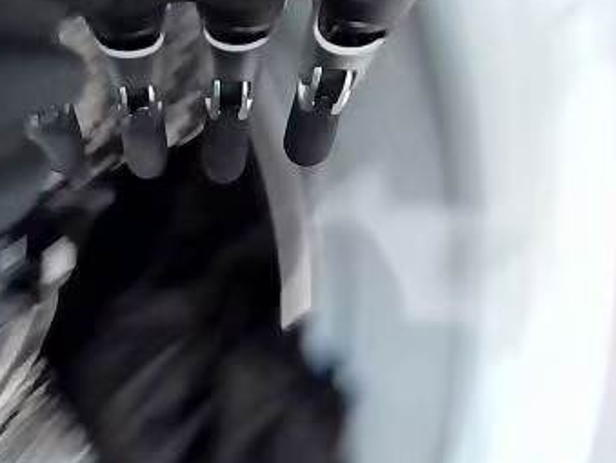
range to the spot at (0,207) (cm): 5.6
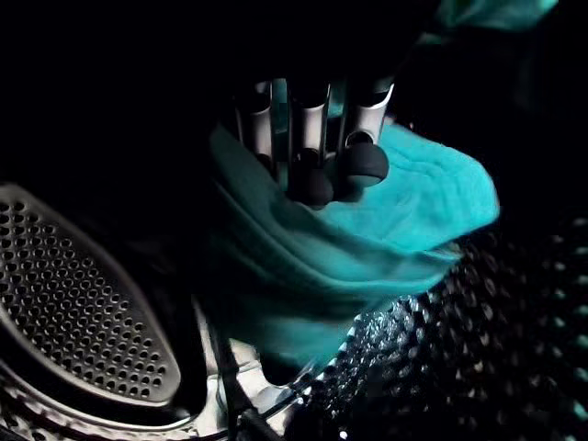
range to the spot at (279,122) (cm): 9.9
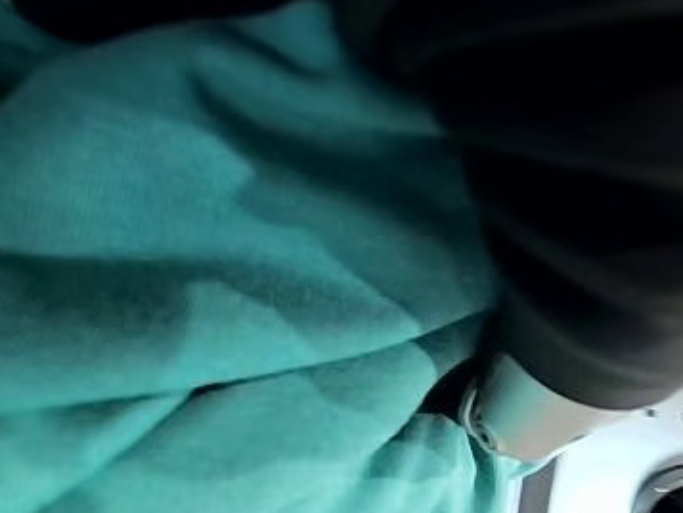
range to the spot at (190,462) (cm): 6.9
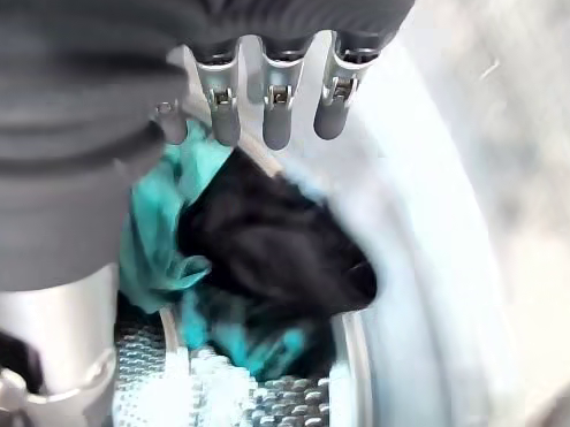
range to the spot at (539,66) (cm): 37.0
